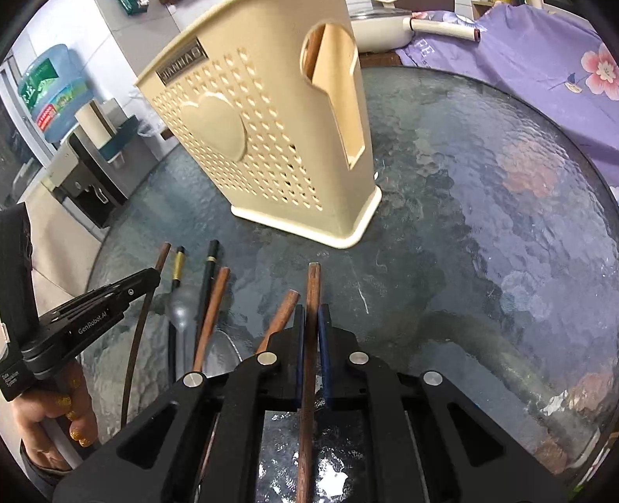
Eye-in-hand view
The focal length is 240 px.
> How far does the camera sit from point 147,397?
~142 mm
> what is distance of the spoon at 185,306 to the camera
~180 mm
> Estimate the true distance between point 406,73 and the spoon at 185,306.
~510 mm
